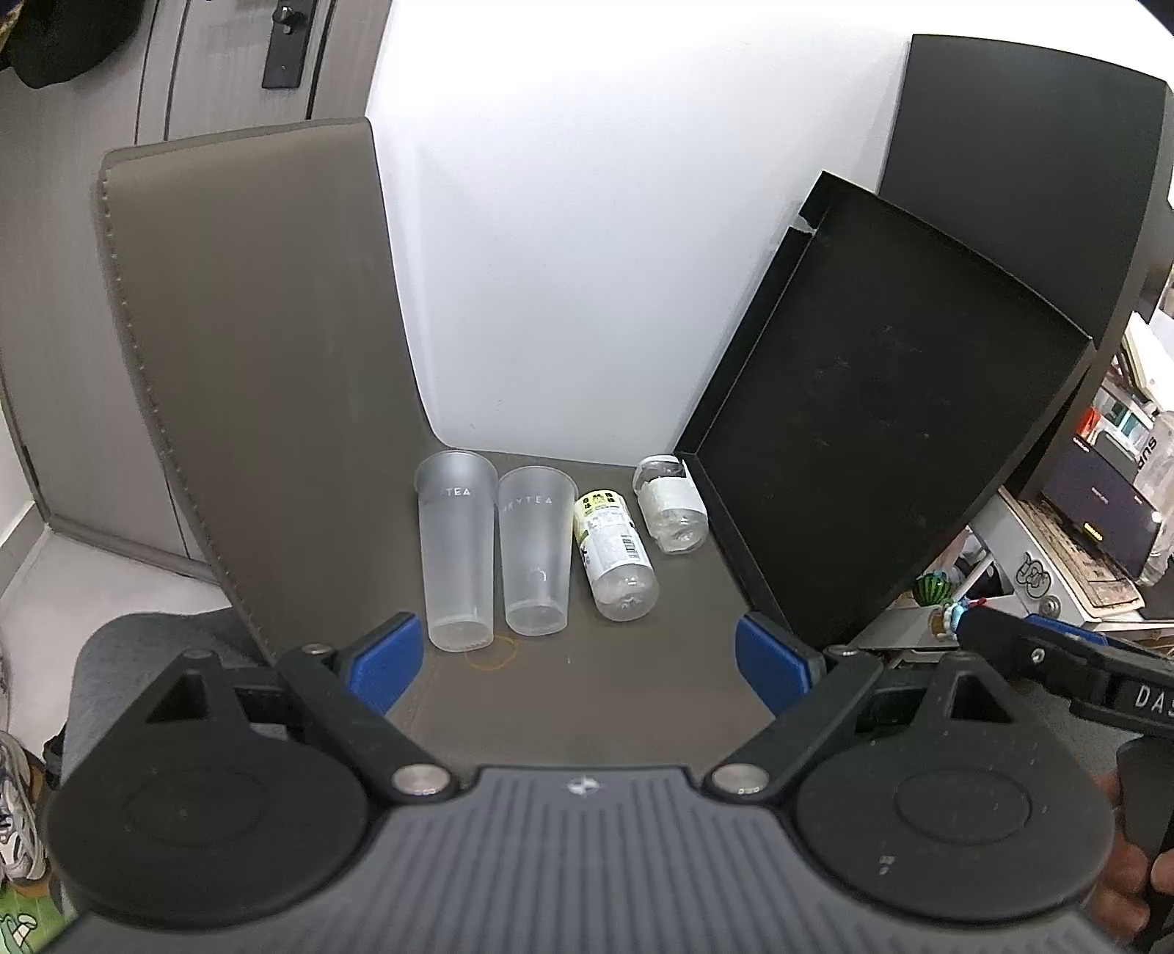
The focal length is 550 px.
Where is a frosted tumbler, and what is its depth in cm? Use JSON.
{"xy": [454, 481], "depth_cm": 49.5}
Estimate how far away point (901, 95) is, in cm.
41.9
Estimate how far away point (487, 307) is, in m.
0.58
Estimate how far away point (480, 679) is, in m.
0.42
